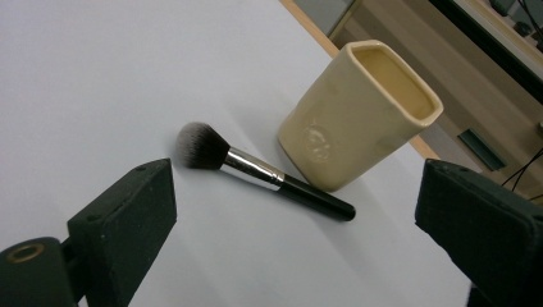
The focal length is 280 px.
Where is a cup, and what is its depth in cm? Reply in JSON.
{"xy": [368, 105], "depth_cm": 18.9}
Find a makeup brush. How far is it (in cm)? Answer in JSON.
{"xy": [206, 151], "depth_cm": 19.9}
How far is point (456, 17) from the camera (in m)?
0.873
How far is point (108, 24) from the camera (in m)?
0.248
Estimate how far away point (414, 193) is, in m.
0.333
